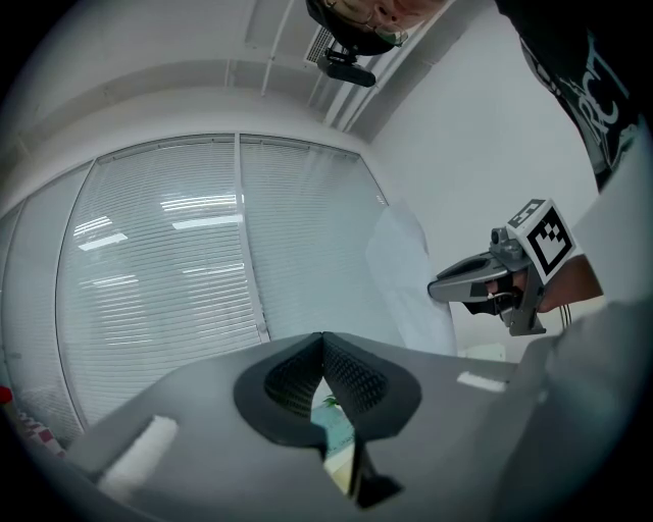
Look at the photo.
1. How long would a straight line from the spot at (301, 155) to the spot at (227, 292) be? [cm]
98.6 cm
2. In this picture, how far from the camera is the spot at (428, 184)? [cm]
103.2 cm
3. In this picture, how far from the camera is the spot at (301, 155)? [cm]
95.1 cm
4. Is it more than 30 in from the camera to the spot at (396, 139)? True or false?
true
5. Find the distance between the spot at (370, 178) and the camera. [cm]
119.7 cm
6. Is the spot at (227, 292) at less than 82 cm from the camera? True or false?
true
